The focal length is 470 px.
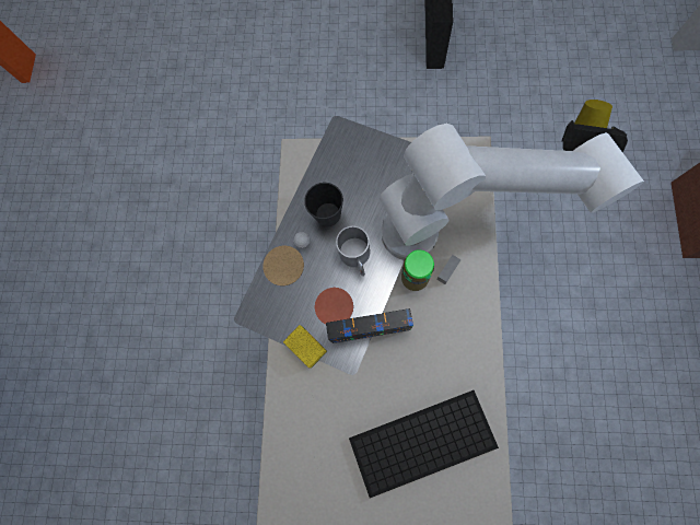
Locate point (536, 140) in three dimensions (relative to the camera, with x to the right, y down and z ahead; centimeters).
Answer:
(79.9, -52.3, 201.6)

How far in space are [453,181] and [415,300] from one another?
1.313 feet

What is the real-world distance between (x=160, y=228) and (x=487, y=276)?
4.818ft

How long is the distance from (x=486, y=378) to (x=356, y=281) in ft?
1.233

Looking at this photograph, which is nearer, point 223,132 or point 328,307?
point 328,307

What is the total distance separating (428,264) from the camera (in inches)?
39.43

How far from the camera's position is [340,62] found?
2.175 m

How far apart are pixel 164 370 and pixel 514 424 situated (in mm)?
1366

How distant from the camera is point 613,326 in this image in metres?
1.805

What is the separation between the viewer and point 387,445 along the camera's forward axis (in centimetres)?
103.5

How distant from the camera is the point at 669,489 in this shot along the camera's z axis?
1655 millimetres

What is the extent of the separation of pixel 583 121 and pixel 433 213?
44.3 cm

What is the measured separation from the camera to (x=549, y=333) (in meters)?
1.814

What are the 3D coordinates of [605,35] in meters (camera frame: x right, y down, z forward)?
(1.152, -1.024, 2.120)

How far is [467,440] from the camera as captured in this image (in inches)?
40.44

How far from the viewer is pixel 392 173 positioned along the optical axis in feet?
3.978

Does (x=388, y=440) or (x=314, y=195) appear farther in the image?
(x=314, y=195)

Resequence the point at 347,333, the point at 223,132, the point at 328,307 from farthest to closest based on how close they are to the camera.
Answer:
the point at 223,132
the point at 328,307
the point at 347,333

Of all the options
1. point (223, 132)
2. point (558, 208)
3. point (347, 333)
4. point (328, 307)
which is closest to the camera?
point (347, 333)

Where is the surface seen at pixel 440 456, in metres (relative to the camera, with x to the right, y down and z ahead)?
(0.197, 0.423, 1.025)

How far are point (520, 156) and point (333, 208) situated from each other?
0.494m

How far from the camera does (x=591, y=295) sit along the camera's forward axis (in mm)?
1839

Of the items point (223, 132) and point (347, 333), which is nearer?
point (347, 333)
